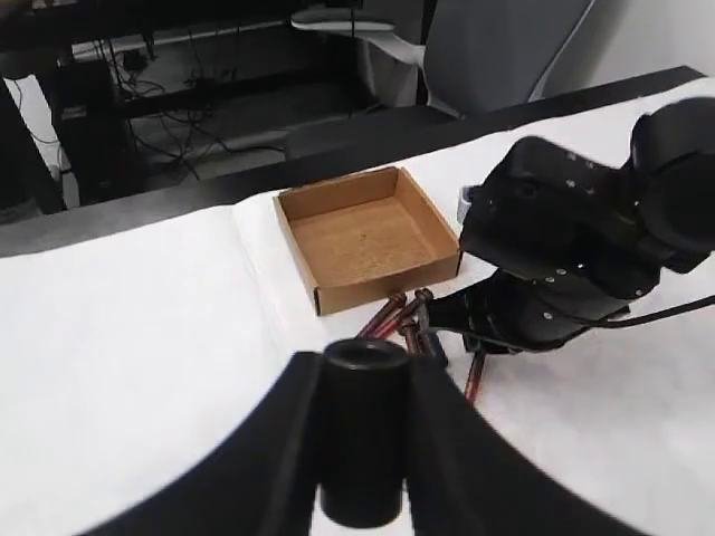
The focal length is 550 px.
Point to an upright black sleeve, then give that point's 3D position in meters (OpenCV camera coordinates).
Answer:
(360, 430), at (0.000, 0.035, 0.104)

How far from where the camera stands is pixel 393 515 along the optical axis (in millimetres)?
109

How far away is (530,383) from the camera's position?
460 mm

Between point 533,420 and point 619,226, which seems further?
point 533,420

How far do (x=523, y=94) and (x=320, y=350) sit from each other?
0.773m

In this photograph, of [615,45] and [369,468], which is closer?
[369,468]

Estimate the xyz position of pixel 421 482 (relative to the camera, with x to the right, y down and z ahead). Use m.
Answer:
(0.011, 0.041, 0.094)

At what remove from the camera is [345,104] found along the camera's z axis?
7.394 feet

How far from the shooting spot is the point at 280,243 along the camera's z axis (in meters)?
0.595

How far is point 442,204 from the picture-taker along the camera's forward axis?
25.30 inches

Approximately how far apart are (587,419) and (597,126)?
0.471m

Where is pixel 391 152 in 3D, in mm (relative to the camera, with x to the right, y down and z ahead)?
(44, -121, 728)

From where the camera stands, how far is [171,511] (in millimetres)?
62

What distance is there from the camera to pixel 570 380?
1.515 ft

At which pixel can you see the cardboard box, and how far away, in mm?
(369,239), 595 mm

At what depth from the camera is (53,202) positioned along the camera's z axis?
1.417m

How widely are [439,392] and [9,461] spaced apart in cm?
44.6

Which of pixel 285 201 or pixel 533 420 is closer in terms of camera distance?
pixel 533 420

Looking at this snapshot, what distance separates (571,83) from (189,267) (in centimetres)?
92.7
